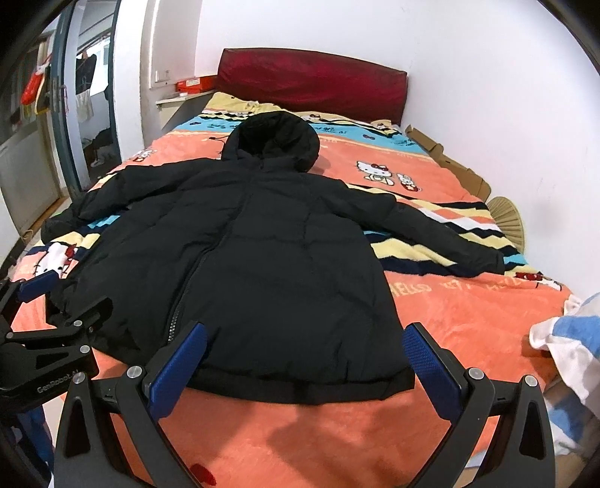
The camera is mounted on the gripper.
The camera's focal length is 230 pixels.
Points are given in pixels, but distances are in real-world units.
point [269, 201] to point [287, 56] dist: 153.7 cm
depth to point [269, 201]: 50.8 cm
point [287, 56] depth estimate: 123.8 cm
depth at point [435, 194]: 74.4 cm
